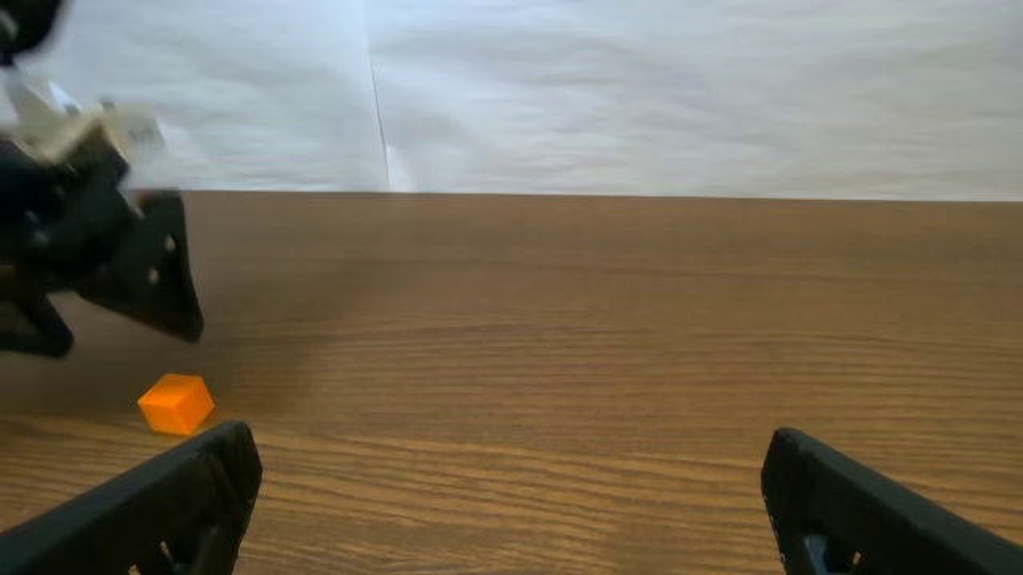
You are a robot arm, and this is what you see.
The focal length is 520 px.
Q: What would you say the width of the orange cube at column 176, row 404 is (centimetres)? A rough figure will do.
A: 4 cm
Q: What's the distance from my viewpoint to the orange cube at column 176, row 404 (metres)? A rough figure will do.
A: 0.31 m
